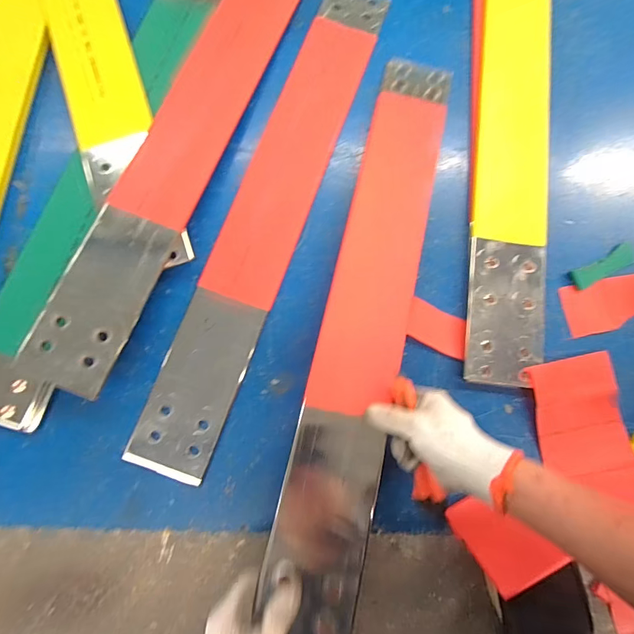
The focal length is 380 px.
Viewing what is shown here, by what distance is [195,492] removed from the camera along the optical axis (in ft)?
1.440

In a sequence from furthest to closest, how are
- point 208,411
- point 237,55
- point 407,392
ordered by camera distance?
1. point 237,55
2. point 208,411
3. point 407,392

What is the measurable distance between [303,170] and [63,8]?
417 mm

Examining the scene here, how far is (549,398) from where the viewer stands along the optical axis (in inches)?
18.31

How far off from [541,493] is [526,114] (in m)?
0.500

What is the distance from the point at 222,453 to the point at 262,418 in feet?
0.199

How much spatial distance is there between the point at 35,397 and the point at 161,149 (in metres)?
0.341

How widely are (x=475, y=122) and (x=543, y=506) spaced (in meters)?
0.493

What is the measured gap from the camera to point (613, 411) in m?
0.482

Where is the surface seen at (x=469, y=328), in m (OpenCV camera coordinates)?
(0.191, 0.015, 0.479)

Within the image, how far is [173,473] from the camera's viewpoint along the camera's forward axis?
438 millimetres

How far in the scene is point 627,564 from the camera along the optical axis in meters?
0.277

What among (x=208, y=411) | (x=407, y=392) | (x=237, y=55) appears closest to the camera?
(x=407, y=392)

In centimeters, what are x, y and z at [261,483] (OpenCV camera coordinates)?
(-6.5, 19.7, 44.7)

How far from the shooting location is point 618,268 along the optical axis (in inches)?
20.46

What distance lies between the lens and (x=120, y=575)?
41.8 cm

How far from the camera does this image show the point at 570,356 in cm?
49.2

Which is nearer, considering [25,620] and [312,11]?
[25,620]

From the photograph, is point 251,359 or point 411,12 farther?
point 411,12

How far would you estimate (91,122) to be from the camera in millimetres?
508

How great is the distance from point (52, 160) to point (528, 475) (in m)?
0.676

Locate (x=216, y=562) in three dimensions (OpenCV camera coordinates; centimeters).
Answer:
(-11.4, 27.9, 42.9)
